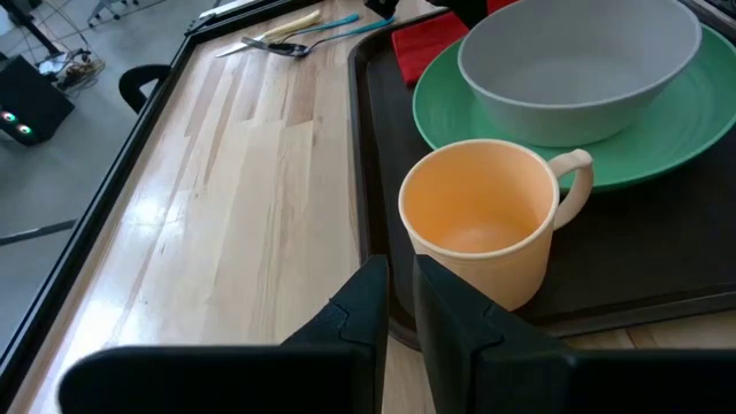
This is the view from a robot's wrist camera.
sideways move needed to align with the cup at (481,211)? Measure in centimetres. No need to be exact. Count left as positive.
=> -7
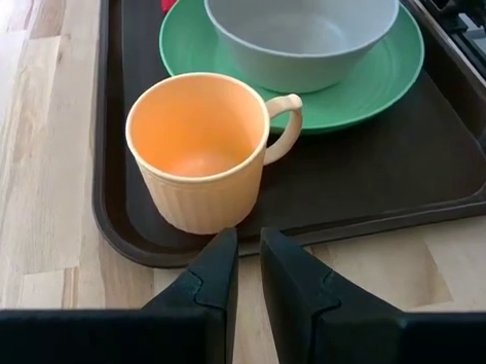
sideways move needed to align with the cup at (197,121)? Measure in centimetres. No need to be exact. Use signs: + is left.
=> 3
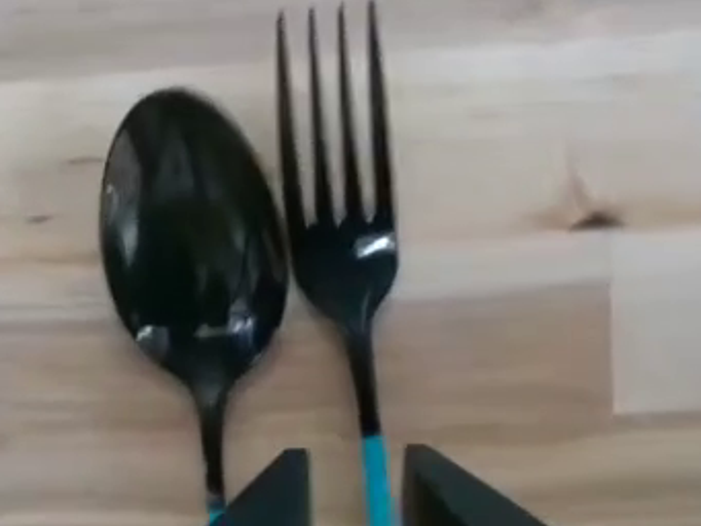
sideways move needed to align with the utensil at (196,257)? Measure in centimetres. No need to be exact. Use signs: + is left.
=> 3
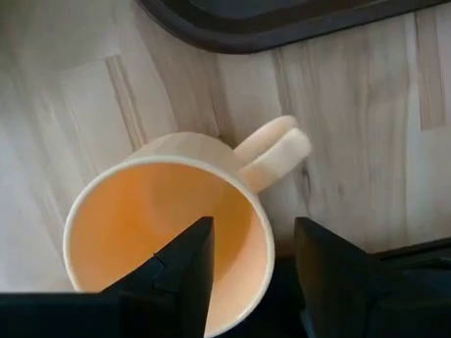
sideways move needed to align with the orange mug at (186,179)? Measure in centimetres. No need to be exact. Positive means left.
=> 4
